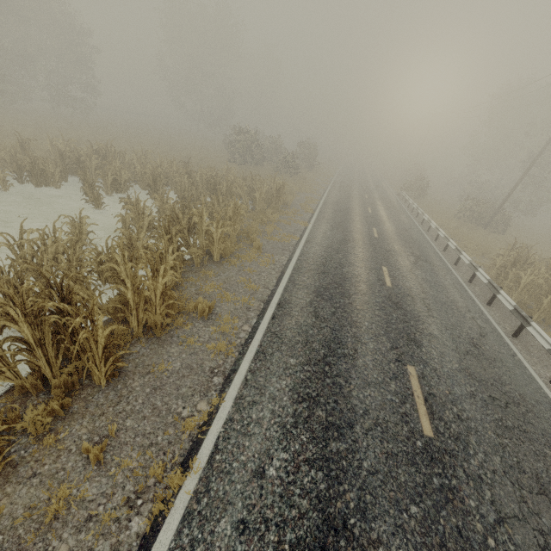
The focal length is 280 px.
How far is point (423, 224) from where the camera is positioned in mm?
21672

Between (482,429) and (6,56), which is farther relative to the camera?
(6,56)

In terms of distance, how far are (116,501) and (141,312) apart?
318 cm

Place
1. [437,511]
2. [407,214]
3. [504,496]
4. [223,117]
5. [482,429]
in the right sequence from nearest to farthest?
[437,511]
[504,496]
[482,429]
[407,214]
[223,117]

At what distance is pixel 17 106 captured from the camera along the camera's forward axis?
104 feet

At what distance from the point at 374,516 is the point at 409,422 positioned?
1.90 metres

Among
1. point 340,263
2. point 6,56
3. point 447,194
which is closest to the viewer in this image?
point 340,263

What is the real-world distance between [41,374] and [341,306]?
6977 millimetres

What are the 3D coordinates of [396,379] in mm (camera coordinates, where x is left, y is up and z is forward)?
(-2664, -2284, 6066)

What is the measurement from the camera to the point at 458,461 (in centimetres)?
467

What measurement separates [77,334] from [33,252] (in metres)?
3.98

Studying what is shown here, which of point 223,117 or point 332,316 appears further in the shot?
point 223,117

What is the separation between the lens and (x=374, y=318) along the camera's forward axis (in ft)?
26.2

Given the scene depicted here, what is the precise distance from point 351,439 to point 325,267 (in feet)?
21.9

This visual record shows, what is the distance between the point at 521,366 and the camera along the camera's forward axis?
24.9 ft

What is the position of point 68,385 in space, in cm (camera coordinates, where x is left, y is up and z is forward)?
(351, -186, 468)

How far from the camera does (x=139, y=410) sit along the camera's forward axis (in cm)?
466

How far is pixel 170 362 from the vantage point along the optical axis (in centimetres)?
561

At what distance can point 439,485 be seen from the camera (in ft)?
14.0

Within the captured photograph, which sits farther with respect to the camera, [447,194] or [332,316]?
[447,194]

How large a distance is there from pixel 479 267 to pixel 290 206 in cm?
1105
